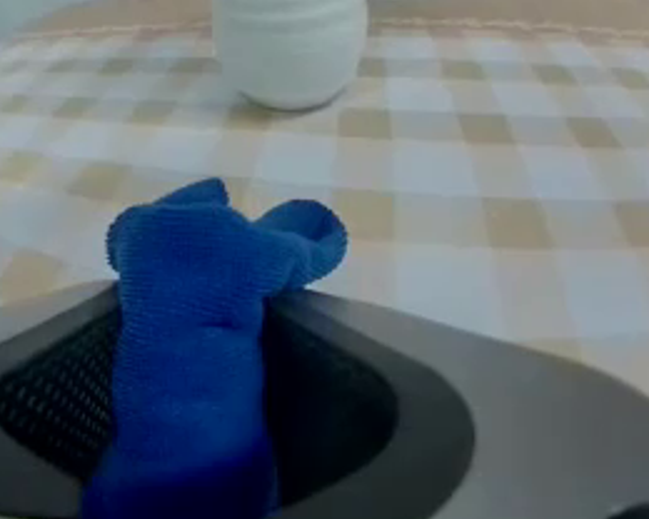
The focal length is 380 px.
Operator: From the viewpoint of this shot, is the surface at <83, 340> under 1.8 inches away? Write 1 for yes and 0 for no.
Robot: 0
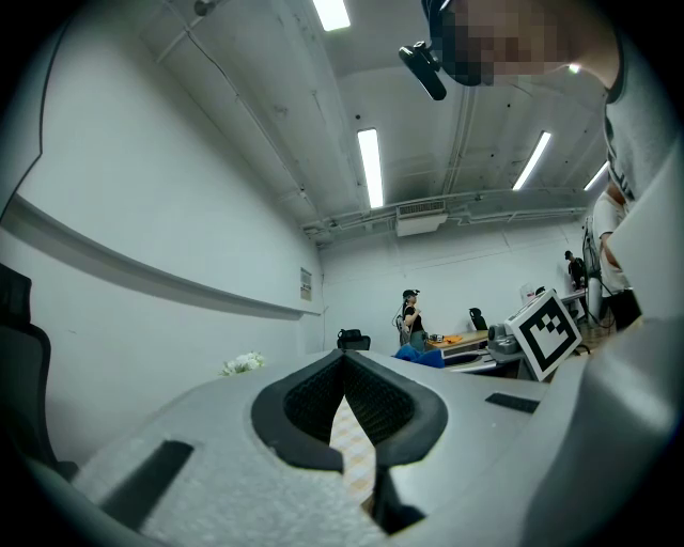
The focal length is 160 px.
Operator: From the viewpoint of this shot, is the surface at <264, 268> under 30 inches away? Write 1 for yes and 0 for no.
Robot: 0
